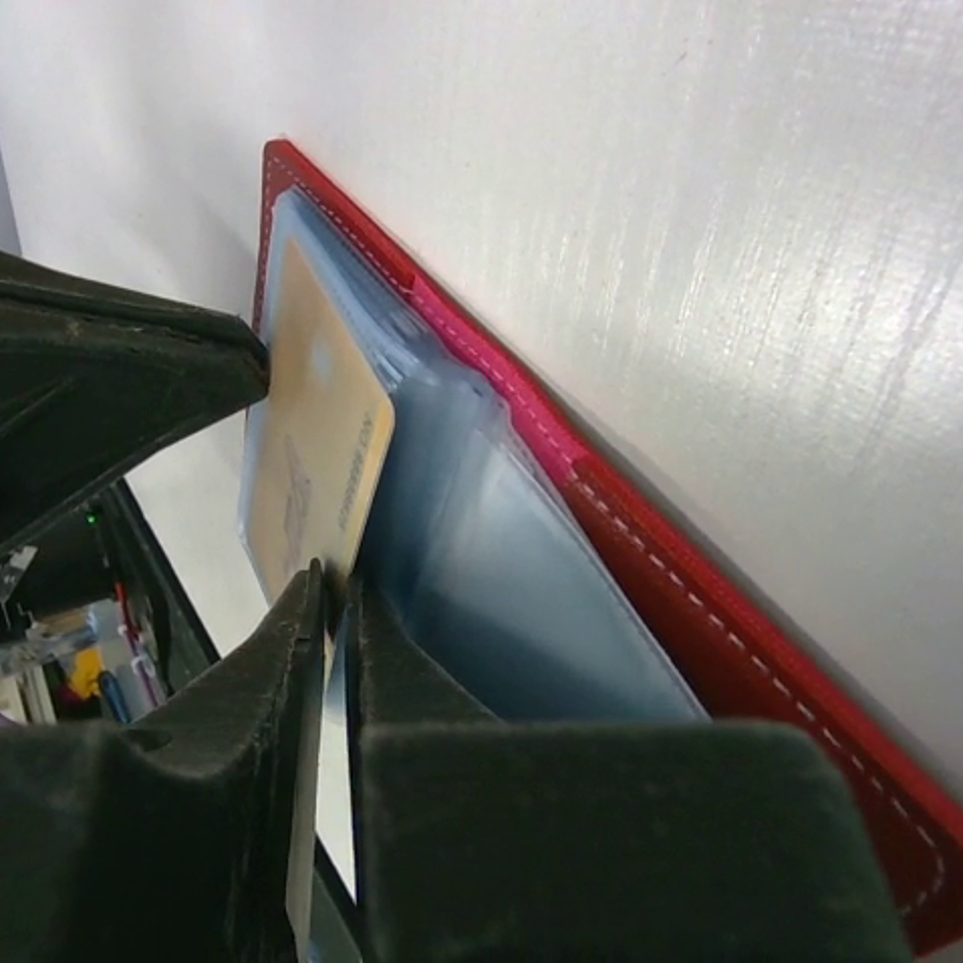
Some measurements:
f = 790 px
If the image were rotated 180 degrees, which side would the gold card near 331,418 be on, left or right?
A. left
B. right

B

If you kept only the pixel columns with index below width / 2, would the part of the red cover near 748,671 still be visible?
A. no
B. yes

A

